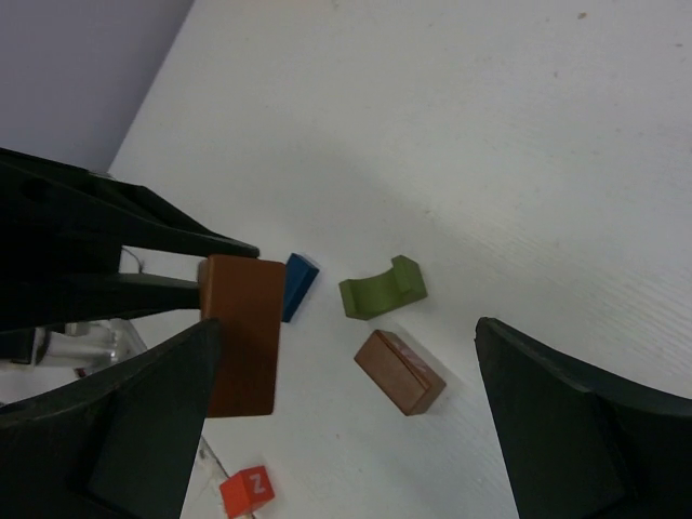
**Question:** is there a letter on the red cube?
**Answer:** Yes, there's a letter on one of its faces.

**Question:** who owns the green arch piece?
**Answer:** Can't tell from the photo.

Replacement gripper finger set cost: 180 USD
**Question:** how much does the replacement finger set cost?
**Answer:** The replacement finger set costs 180 USD.

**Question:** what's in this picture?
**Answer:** A wrist-camera view of a pale surface with a few coloured toy blocks, dark gripper fingers at the edges and another dark gripper-like tool by a brown block.

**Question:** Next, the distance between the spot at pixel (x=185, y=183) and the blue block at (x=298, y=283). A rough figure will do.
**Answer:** 262 millimeters

